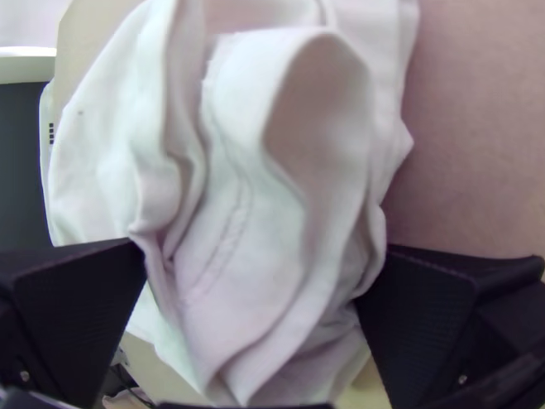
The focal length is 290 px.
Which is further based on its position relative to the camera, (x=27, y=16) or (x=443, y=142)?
(x=27, y=16)

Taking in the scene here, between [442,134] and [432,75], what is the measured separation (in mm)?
21

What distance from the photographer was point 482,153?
0.077m

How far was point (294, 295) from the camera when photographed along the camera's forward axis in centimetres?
7.0

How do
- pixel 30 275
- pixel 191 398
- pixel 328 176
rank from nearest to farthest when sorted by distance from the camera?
pixel 30 275
pixel 328 176
pixel 191 398

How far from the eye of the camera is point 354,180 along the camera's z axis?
0.224ft

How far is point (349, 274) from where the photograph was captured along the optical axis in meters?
0.075

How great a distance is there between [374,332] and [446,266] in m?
0.039

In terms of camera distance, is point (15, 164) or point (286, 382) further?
point (15, 164)

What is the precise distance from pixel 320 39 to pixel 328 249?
0.049 meters

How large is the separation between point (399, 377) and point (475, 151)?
0.249 ft

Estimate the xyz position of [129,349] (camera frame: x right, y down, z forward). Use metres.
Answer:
(-0.236, 0.259, 0.399)

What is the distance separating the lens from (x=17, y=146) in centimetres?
100.8

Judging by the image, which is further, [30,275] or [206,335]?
[206,335]

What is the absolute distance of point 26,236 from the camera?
3.692 feet

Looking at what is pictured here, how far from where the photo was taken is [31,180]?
110.7 cm

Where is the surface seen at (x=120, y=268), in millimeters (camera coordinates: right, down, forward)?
(-45, 20, 75)

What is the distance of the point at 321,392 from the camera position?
90mm

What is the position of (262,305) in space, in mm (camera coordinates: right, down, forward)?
(-2, 27, 72)

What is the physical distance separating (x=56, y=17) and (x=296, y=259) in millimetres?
821

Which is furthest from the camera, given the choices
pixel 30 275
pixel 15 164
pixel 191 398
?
pixel 15 164

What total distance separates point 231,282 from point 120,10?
28.9 centimetres

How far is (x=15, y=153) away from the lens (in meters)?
1.005
